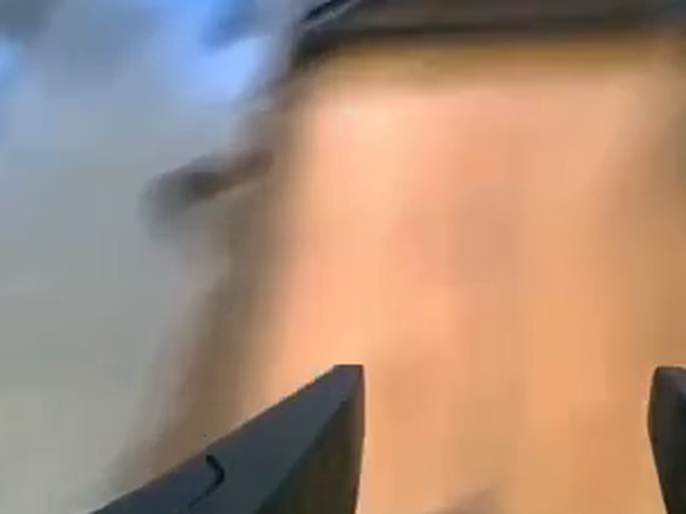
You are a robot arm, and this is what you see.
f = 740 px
How far is the spot at pixel (424, 177) from me, looking through this camera?
51.6 cm

Tell me the distance between the camera and the spot at pixel (666, 284).
43.0 cm

How far is the spot at pixel (639, 458) from me, looking through this camera?
37.9 cm

I'm wondering how far the spot at pixel (666, 284) is from the spot at pixel (639, 458).
11.3 cm

From the camera's point of view, is the spot at pixel (3, 3) more than 400 cm away?
No

Are the camera and the spot at pixel (506, 266) more than 100 cm apart?
No

Give the depth of the spot at pixel (19, 410) relative to the camera.
153.5 cm

